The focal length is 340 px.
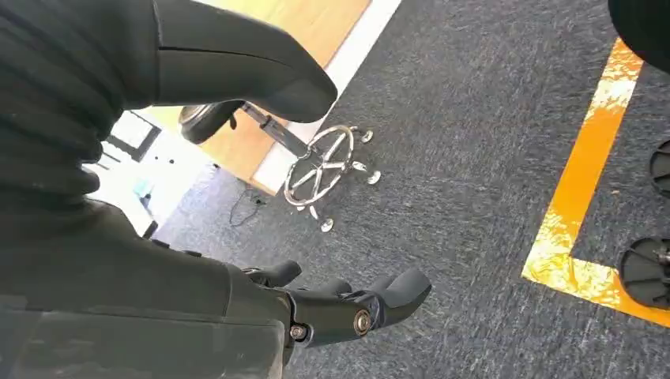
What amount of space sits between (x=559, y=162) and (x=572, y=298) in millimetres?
254

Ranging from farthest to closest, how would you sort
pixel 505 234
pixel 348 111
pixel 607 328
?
pixel 348 111 → pixel 505 234 → pixel 607 328

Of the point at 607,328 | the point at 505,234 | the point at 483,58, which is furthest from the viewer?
the point at 483,58

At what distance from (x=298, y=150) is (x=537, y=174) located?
2.156 ft

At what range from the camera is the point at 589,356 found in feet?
1.56

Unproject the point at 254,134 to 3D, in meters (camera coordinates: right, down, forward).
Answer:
(-0.320, -0.227, 1.358)

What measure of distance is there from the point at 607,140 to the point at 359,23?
1.11 meters

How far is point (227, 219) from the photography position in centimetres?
163.1

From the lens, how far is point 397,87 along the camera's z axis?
112.1cm

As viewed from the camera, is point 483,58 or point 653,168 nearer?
point 653,168

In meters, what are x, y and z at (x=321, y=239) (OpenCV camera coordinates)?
(-0.040, 0.143, 1.022)

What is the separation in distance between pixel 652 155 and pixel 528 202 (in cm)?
18.8

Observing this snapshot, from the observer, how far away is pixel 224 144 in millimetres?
1351

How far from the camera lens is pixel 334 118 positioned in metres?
1.31

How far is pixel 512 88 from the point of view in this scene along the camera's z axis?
2.606ft

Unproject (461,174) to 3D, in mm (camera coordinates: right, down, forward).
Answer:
(287, -40, 780)

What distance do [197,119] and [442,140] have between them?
602 mm

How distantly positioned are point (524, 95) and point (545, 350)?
532mm

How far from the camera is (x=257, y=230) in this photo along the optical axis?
52.68 inches

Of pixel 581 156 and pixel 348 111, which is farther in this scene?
pixel 348 111

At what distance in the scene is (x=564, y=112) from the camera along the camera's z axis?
674 millimetres

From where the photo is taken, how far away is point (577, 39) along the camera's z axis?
28.84 inches

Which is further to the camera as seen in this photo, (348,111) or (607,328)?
(348,111)
